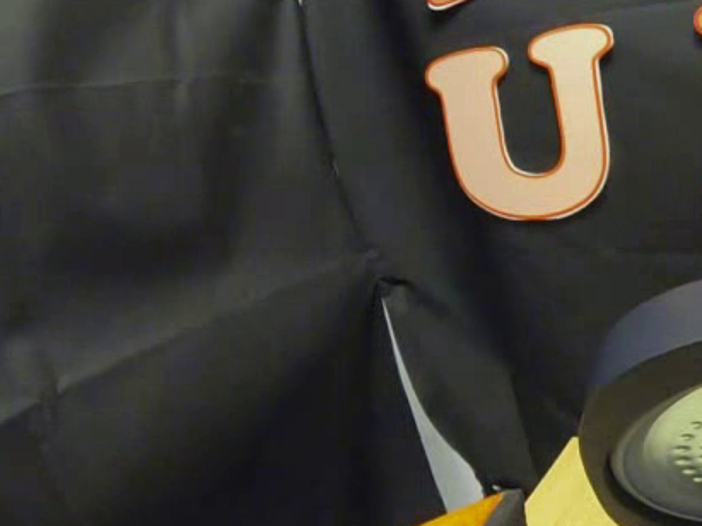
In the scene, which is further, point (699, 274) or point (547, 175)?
point (547, 175)

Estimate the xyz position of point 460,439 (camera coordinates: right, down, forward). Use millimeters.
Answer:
(203, 416, 1081)

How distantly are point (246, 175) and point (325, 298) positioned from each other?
26.6 cm

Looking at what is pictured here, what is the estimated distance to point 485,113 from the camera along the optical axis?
30.70 inches

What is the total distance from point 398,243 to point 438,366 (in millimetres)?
279

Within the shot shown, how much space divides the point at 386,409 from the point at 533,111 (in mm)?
679

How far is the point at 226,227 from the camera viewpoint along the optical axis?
0.822 m

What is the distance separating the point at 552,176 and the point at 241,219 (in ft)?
1.566

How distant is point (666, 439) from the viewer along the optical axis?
0.228 metres

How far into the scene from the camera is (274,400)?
2.719 ft

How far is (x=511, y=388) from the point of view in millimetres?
1005

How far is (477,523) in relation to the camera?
124 mm

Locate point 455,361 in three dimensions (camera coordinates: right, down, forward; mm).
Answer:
(195, 214, 1031)

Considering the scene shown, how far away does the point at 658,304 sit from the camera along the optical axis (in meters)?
0.194

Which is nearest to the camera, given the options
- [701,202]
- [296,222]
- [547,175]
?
[701,202]

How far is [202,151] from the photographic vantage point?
2.624 feet

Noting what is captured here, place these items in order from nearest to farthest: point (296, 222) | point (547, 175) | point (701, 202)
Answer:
point (701, 202)
point (547, 175)
point (296, 222)

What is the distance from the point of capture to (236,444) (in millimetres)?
762

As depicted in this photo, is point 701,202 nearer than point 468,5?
Yes

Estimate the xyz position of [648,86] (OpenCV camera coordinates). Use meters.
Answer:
(0.356, -0.265, 0.586)

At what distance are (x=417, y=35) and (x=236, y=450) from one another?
2.545ft

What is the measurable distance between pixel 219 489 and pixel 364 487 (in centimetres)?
34.7

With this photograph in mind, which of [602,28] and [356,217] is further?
[356,217]
